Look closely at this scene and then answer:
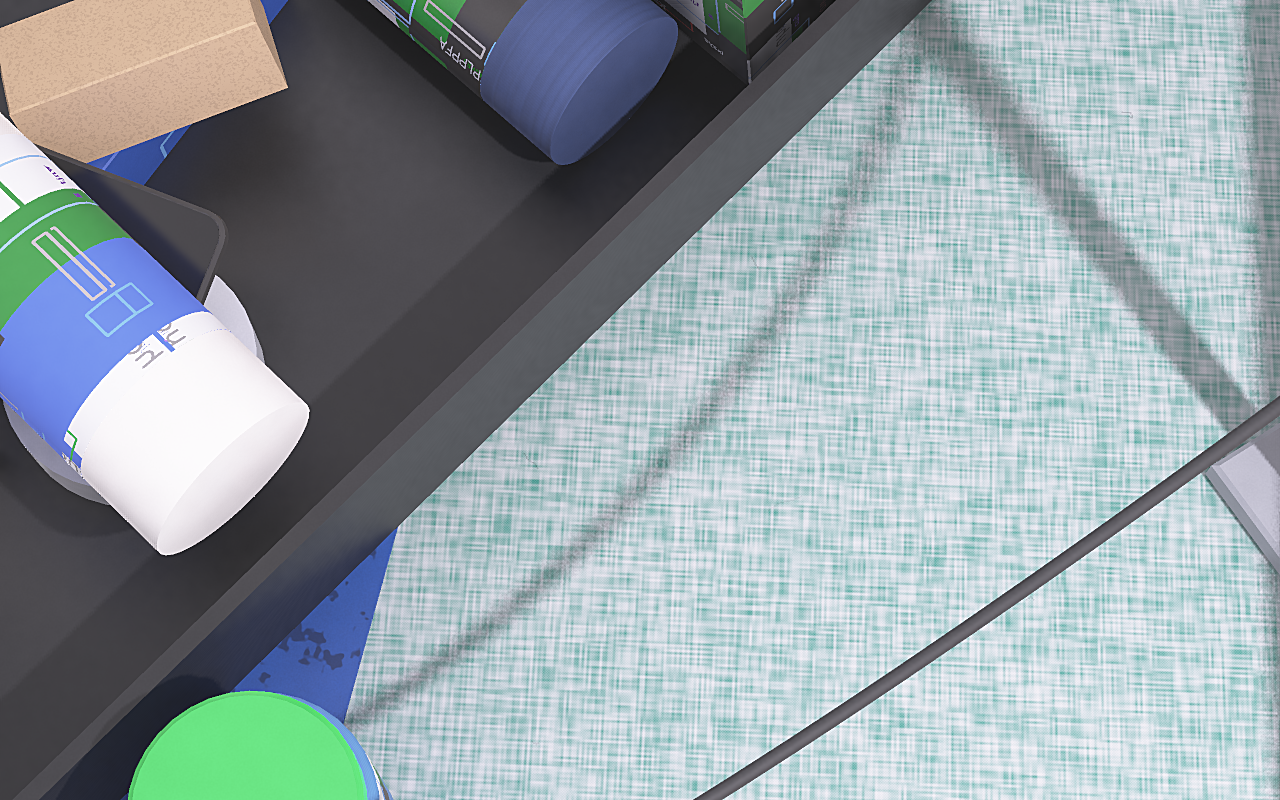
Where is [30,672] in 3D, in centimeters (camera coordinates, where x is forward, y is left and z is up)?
(92.7, 23.9, -10.7)

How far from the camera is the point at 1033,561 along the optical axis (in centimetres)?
94.4

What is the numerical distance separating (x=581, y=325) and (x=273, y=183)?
0.494 feet

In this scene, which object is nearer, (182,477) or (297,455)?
(182,477)

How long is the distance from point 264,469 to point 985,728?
0.30m

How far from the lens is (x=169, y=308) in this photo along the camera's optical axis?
853 millimetres

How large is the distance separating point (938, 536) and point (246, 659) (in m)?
0.28

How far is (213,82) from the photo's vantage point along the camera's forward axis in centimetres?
93.8

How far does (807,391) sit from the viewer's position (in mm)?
969

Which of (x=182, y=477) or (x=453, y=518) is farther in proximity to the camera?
(x=453, y=518)

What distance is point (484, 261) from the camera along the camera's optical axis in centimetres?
98.3

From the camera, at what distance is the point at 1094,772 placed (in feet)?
3.01

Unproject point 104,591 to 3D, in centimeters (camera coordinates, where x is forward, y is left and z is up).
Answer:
(93.7, 21.3, -7.6)

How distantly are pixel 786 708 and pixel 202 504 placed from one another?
0.24m

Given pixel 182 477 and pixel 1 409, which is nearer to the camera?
pixel 182 477

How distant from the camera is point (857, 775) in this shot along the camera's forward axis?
0.92m

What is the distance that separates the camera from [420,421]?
884 mm

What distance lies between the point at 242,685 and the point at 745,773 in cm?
29.6

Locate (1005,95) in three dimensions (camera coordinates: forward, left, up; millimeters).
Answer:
(1012, -157, 131)

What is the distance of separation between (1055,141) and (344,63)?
306mm

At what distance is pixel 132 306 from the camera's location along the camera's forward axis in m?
0.85
